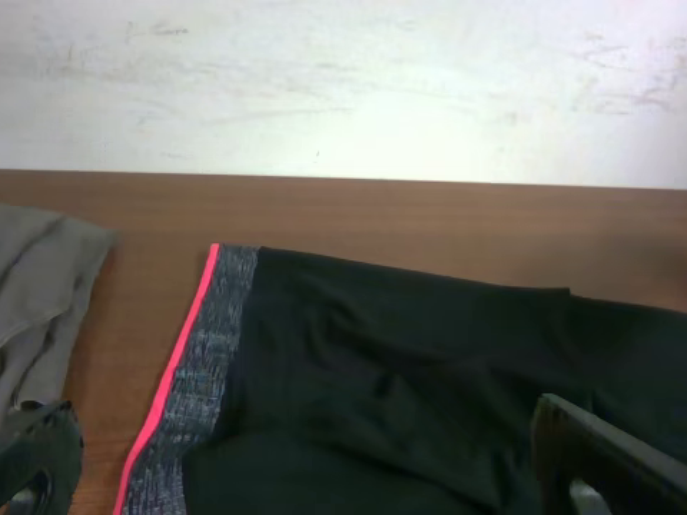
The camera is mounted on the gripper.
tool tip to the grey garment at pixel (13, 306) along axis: 17.9 centimeters.
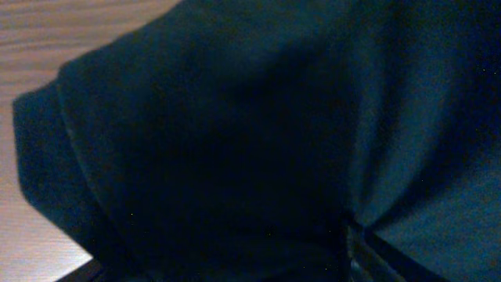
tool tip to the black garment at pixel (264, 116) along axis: 4.0 centimeters.
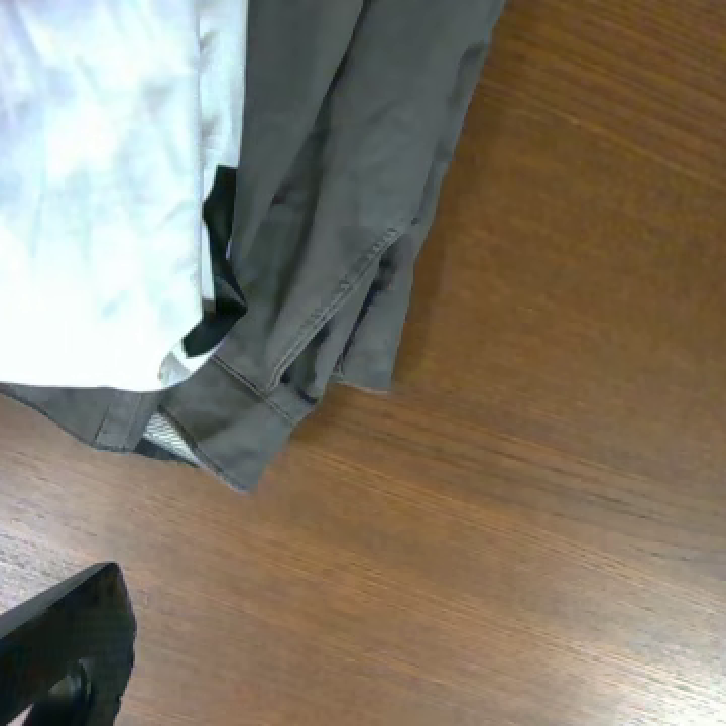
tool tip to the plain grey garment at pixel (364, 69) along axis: 19.7 centimeters.
